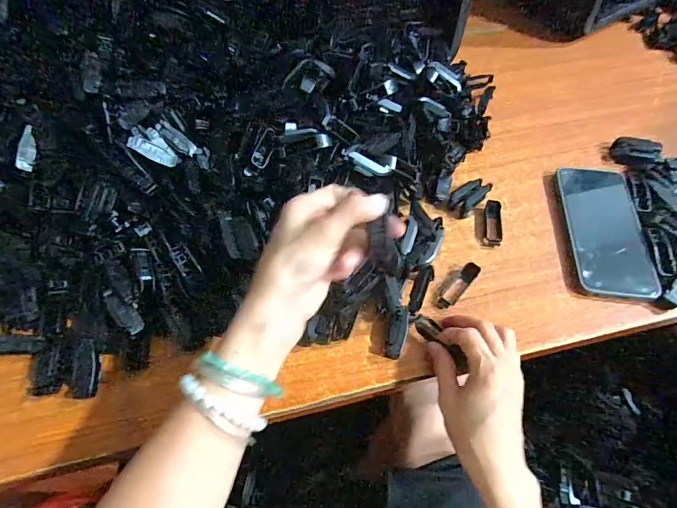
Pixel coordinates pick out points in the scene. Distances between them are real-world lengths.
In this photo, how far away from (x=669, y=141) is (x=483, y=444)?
48.5cm

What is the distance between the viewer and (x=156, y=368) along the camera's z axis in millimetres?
343

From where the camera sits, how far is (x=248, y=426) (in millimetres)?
257

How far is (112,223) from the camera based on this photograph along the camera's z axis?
0.372 metres

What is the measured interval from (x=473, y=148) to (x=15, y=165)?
499 millimetres

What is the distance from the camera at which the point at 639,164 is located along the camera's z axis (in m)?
0.471

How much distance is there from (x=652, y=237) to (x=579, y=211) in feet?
0.240

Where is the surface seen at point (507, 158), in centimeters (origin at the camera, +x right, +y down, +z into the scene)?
(21.2, -12.0, 49.6)

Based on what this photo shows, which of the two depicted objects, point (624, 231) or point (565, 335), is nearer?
point (565, 335)

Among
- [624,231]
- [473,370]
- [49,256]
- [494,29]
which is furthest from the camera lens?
[494,29]

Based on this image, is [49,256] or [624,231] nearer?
[49,256]

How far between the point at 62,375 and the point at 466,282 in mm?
383

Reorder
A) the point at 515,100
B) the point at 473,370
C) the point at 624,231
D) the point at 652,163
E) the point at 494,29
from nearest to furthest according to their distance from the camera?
the point at 473,370 < the point at 624,231 < the point at 652,163 < the point at 515,100 < the point at 494,29

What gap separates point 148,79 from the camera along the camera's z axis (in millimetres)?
446

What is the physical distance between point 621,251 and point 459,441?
26.9cm

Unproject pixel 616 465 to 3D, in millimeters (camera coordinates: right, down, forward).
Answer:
(439, 334, 625)

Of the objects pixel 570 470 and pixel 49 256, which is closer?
pixel 49 256

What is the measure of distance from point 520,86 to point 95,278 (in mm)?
578

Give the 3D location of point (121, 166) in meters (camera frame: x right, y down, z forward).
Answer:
(-0.216, -0.087, 0.393)

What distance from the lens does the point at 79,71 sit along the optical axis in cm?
42.6

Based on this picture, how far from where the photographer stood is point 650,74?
0.570 metres

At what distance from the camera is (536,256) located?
16.54 inches

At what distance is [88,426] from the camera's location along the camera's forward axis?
0.331m
